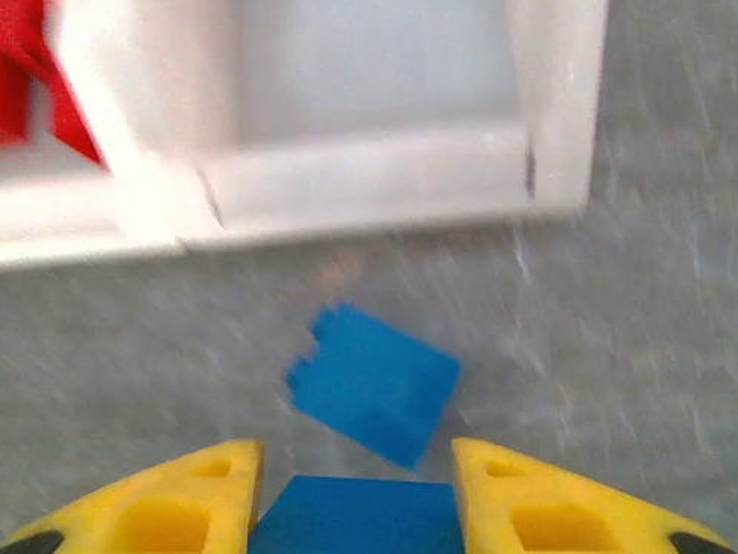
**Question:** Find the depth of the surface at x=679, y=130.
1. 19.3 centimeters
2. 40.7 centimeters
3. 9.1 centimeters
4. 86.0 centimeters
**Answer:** 1

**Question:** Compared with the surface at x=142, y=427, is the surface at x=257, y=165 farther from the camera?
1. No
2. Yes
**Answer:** 1

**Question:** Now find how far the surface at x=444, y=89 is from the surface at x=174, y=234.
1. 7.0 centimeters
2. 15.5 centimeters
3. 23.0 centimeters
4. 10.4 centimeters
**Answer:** 4

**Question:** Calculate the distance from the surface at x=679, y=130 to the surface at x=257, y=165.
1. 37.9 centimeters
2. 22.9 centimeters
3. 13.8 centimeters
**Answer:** 3

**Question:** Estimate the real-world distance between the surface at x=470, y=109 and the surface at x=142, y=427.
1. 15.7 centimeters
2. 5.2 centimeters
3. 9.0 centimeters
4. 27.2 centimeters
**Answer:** 1

